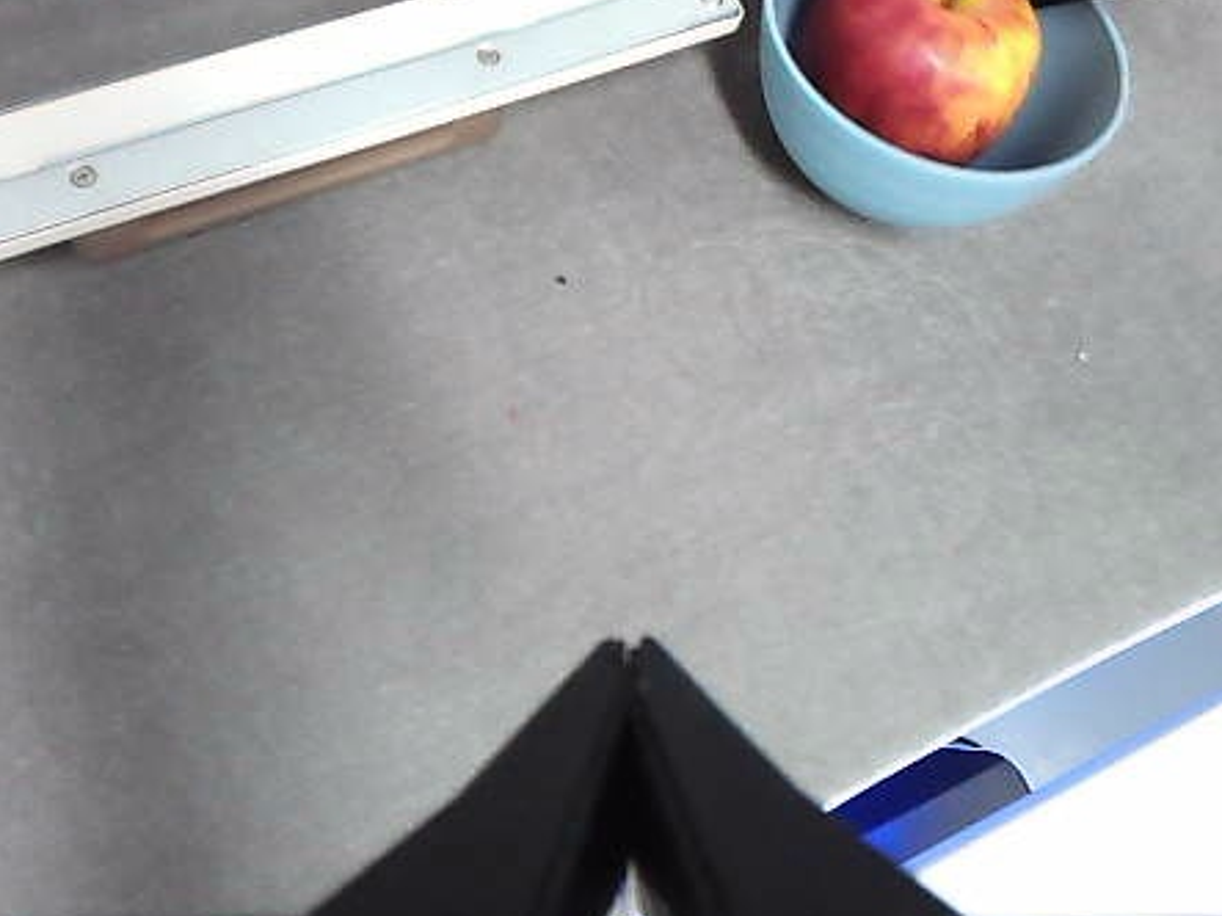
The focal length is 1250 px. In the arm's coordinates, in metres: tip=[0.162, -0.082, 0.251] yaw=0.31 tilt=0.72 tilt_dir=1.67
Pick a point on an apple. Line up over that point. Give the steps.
Apple: at (917, 9)
Going straight down, the gripper lands at: (478, 829)
Offset right in the image ≈ 0.124 m
Offset up in the image ≈ 0.240 m
Image right, in the arm's axes = (cos(yaw), sin(yaw)) = (cos(0.31), sin(0.31)) = (0.952, 0.305)
Image up, in the arm's axes = (-sin(yaw), cos(yaw)) = (-0.305, 0.952)
Move = offset right · image right + offset up · image up = 0.124 · (0.952, 0.305) + 0.240 · (-0.305, 0.952) = (0.045, 0.266) m
New position = tip + move = (0.162, -0.082) + (0.045, 0.266) = (0.207, 0.184) m
Length of the move = √(0.045² + 0.266²) = 0.270 m
Lined up before the move (within 0.02 m)? 0.270 ≥ 0.02, so no
